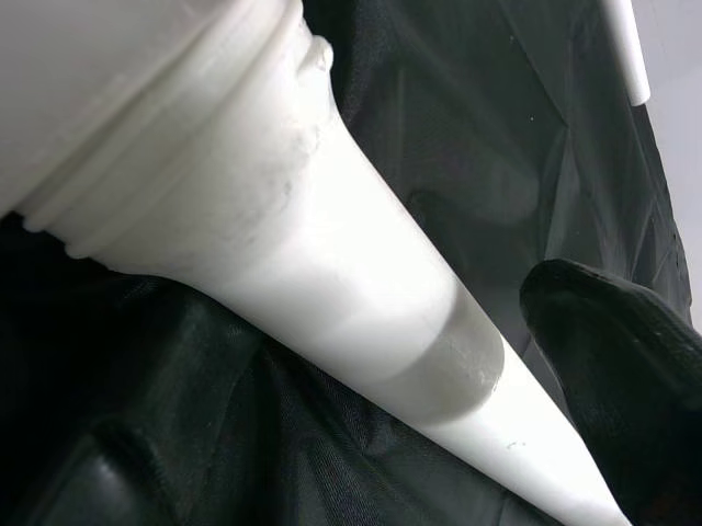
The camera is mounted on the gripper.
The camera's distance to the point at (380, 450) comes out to 11.5 cm.
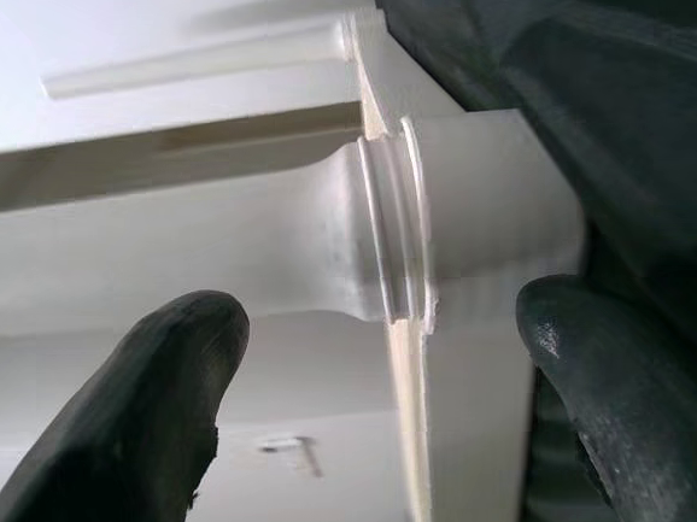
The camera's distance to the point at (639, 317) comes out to 7.0 cm.
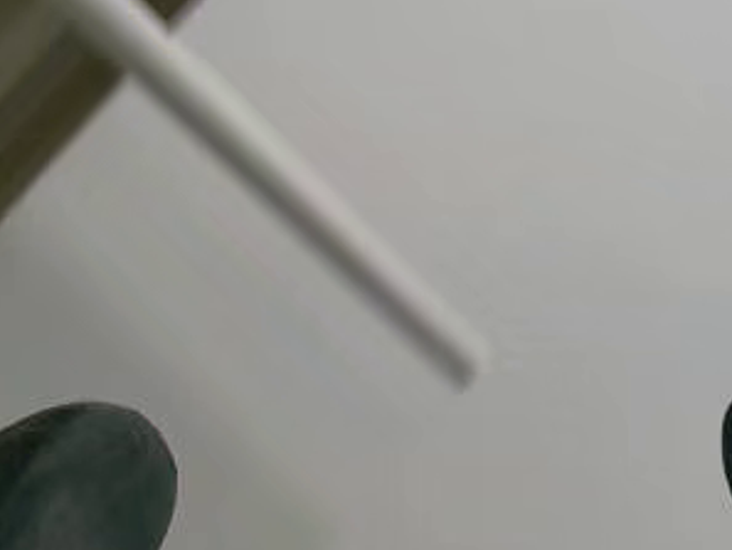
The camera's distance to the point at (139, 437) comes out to 9.3 cm.
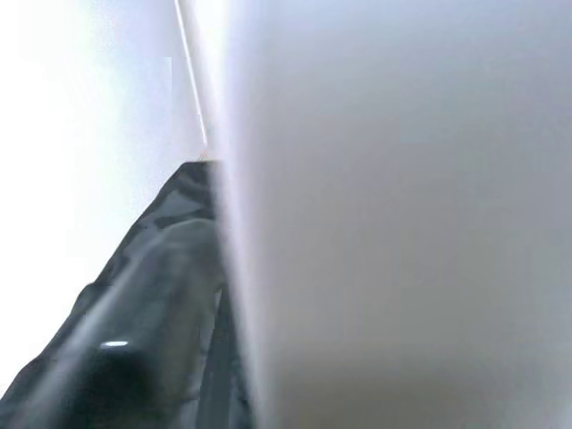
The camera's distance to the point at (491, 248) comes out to 13.4 cm.
